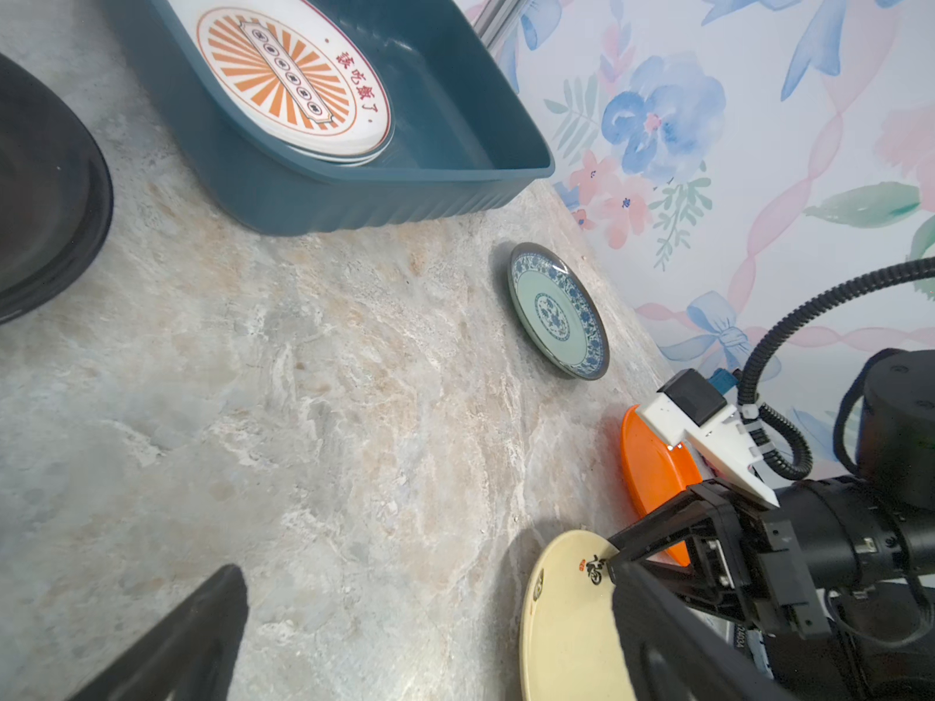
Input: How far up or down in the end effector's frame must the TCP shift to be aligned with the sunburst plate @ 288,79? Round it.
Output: up by 13 centimetres
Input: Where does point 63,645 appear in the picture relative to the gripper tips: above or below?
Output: below
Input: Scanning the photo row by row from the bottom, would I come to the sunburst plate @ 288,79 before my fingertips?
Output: no
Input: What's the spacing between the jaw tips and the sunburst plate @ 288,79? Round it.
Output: 32 centimetres
